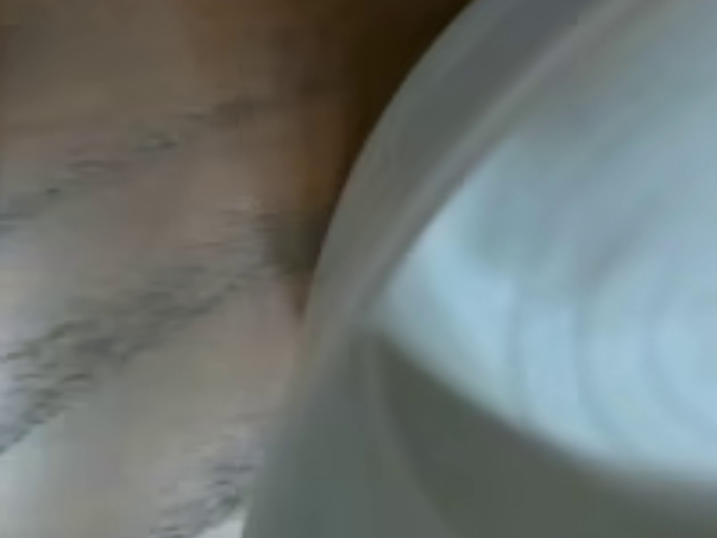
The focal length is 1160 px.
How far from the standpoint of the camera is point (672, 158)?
0.12 meters

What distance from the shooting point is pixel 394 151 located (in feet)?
0.37

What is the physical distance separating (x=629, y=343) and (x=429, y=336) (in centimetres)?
2.1

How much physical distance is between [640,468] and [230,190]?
5.4cm

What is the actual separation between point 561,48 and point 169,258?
0.139ft

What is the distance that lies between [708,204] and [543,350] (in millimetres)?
21

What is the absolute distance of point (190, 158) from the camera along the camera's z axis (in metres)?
0.11

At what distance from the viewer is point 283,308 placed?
0.395ft

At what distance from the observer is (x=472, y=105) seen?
111mm

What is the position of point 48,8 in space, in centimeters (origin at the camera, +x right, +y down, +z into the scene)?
(-2.8, -2.4, 10.3)

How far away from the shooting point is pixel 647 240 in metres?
0.12

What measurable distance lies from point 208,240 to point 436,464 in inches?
1.28

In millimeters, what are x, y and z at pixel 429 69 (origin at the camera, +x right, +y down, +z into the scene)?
(6, -19, 111)

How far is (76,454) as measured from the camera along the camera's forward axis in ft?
0.41

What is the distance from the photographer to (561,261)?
0.12 metres

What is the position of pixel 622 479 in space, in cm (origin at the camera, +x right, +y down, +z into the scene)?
(2.7, 2.2, 13.4)

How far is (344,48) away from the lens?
0.359ft
